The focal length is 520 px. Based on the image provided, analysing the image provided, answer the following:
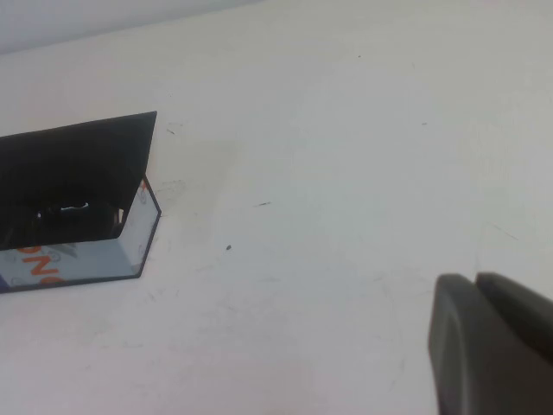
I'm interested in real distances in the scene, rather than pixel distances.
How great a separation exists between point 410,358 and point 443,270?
6.3cm

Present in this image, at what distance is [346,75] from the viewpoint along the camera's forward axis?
52.2 centimetres

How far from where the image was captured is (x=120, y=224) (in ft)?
1.140

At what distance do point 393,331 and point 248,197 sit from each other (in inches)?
6.58

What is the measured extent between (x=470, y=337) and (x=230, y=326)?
0.760 ft

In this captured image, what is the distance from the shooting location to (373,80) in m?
0.501

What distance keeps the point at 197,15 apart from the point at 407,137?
0.451 meters

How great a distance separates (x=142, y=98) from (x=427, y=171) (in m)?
0.341

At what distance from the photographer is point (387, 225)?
13.60 inches

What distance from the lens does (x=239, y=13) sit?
729 mm

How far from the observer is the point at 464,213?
33.7cm

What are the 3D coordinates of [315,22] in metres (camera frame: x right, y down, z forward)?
(0.050, -0.240, 0.646)

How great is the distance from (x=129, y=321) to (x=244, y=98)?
0.281 meters

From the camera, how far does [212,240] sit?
0.373 metres

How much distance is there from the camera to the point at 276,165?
429 millimetres

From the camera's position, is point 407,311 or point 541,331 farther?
point 407,311

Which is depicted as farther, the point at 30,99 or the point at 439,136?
the point at 30,99

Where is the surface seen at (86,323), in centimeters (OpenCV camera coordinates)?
(-12.0, 6.7, 33.7)

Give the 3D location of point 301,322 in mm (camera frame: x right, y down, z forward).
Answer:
(15, 59, 299)

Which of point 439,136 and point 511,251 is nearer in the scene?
point 511,251

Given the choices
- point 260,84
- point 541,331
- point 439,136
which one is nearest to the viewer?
point 541,331

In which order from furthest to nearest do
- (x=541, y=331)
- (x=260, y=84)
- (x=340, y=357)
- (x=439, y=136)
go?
(x=260, y=84)
(x=439, y=136)
(x=340, y=357)
(x=541, y=331)

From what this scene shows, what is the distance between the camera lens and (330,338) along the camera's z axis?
28.6cm
